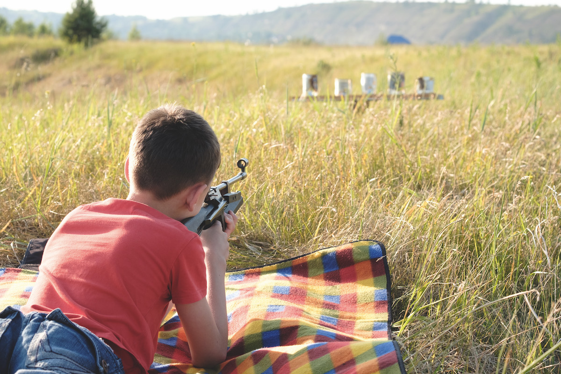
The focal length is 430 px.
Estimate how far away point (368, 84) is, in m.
5.559
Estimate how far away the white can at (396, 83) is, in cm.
473.4
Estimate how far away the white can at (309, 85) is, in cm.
546.9
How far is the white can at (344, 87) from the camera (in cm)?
506.6
